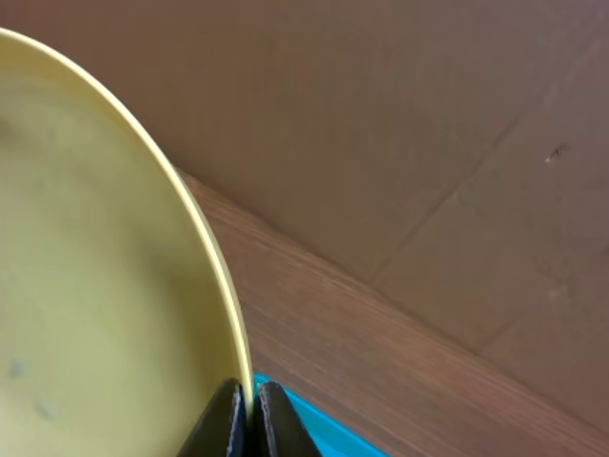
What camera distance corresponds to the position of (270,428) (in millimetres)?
71

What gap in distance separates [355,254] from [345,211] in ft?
0.187

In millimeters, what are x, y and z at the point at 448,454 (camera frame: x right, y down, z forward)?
(132, 210, 450)

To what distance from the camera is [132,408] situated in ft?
0.377

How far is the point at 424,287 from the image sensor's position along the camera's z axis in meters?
0.542

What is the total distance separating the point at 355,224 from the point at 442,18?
218 mm

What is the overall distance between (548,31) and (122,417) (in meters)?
0.397

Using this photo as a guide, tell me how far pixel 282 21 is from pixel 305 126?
103mm

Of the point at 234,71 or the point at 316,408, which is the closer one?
the point at 316,408

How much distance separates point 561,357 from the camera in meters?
0.531

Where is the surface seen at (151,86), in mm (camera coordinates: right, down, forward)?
(-173, -161, 517)

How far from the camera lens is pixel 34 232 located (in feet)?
0.401

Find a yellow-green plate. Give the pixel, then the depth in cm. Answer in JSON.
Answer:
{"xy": [7, 292], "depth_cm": 12.5}

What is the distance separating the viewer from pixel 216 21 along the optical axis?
451mm

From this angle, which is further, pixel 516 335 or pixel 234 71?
pixel 516 335

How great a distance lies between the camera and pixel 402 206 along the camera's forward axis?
1.628 ft

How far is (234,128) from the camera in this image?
0.511 metres

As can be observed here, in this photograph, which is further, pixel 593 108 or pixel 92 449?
pixel 593 108
